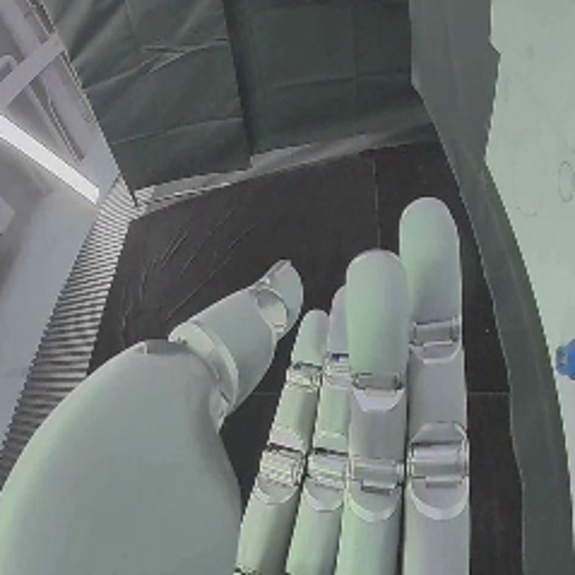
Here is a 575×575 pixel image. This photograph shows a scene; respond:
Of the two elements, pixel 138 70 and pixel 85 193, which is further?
pixel 85 193

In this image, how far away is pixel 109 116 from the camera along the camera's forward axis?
109.5 centimetres

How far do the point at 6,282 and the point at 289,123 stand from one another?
172.4 centimetres

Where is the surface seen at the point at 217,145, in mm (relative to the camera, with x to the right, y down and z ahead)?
(-248, -440, 1222)

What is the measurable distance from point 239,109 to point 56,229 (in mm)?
1566

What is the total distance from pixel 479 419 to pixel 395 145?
85.0cm

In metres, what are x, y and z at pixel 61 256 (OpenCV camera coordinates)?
(-1.429, -0.236, 1.811)

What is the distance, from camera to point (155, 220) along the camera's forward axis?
1307 mm

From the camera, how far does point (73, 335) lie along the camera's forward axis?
1.103 metres

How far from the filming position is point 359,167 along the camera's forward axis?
4.003ft

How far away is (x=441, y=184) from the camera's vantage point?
44.04 inches

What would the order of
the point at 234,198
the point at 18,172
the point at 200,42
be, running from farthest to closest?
the point at 18,172 → the point at 234,198 → the point at 200,42

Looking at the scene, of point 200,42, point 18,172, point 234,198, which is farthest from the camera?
point 18,172

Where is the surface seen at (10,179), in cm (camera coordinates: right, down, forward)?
(-166.7, -66.7, 159.3)

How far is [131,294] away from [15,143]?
0.917m

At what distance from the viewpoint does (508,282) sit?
323 mm

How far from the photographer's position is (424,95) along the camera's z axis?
0.572 m

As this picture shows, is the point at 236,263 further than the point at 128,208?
No

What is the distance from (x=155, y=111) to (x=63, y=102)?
1826 mm

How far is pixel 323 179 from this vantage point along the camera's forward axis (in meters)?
1.220

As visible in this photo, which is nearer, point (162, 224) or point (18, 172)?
point (162, 224)

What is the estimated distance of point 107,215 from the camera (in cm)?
144.1

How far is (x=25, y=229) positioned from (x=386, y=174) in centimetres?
204.0
